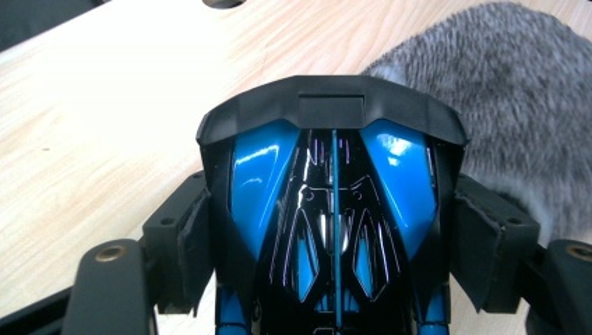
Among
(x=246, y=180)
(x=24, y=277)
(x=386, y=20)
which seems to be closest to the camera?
(x=246, y=180)

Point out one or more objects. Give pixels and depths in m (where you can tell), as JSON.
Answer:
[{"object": "cloth", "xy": [503, 105]}, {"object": "car", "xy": [334, 210], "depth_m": 0.076}]

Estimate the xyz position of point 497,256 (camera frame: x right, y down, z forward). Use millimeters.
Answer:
(40, 18, 60)

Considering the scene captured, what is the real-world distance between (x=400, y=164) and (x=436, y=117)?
1.5 centimetres

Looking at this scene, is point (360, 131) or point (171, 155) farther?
point (171, 155)

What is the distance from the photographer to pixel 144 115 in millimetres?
234

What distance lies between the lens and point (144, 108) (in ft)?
0.780

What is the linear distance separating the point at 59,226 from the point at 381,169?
20.4 cm

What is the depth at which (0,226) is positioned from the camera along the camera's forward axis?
185 millimetres

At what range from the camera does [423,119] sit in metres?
0.076

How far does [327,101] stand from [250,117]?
0.063 feet

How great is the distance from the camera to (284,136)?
0.076m

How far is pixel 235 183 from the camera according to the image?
76 mm

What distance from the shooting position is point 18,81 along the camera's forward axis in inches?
9.85

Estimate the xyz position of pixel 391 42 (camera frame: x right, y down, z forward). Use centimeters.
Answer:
(9.1, -11.9, 28.7)

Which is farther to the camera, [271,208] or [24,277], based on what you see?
[24,277]

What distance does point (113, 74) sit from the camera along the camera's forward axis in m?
0.257
